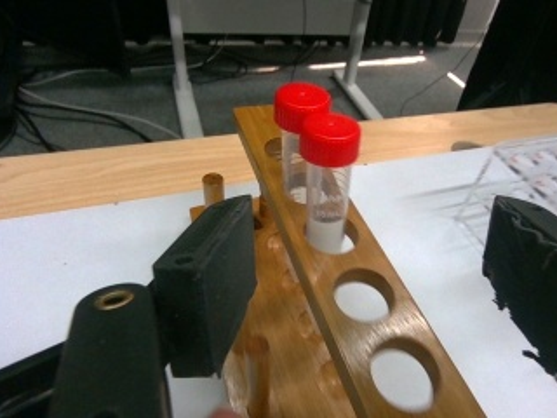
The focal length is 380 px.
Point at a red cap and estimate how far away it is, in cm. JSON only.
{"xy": [301, 98], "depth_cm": 13.8}
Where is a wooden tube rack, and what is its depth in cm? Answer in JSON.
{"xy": [355, 338], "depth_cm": 12.3}
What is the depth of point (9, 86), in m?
1.263
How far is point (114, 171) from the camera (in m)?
0.312
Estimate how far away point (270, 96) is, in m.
1.662
